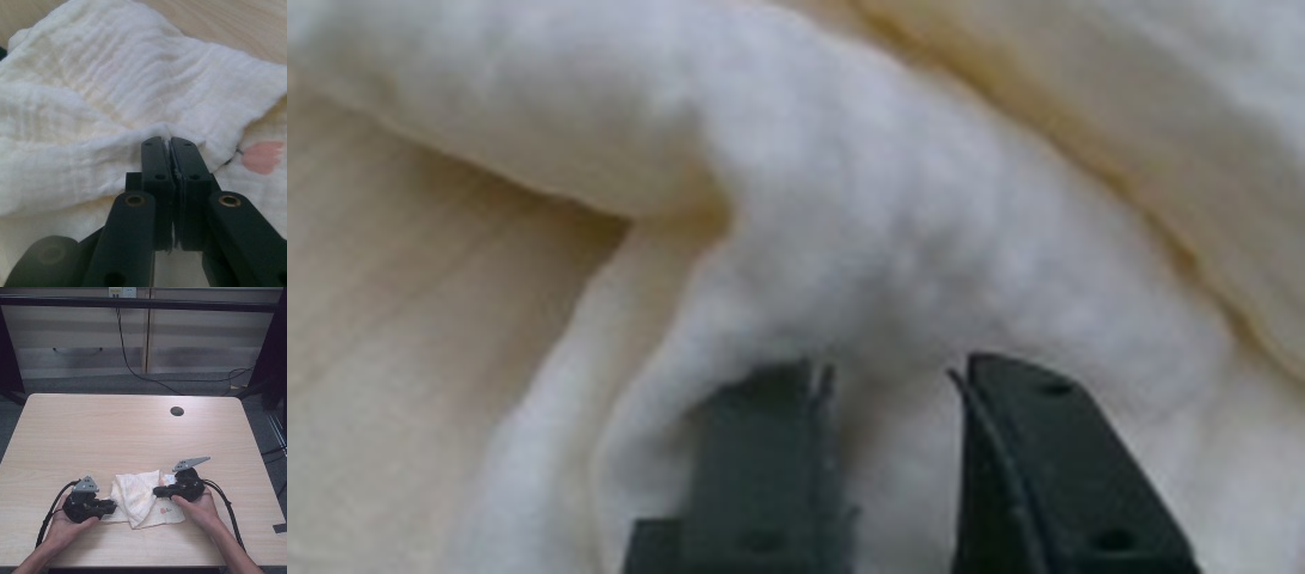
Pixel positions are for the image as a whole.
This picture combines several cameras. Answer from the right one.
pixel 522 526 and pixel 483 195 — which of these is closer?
pixel 522 526

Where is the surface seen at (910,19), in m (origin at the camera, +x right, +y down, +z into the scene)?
(0.010, -0.023, 0.106)

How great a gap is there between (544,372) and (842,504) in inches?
1.16

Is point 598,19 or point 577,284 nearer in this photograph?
point 598,19

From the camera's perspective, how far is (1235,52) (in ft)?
0.339

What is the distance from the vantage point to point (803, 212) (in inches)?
3.63

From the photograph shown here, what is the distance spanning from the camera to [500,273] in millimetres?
124

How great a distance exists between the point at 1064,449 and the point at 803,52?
0.124 ft

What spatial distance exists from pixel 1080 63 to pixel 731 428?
0.145 ft

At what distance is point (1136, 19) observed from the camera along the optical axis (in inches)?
4.00

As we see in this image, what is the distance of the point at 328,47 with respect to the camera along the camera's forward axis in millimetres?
101

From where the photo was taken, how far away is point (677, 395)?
93mm

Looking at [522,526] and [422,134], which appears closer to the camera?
[522,526]

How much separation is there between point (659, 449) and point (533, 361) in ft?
0.095

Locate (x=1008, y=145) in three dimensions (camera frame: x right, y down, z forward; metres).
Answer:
(0.018, -0.012, 0.105)

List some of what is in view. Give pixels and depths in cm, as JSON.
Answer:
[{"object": "bunched cloth", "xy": [932, 74], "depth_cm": 10.7}]

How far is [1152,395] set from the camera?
0.115 meters

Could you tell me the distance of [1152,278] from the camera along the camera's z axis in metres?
0.116
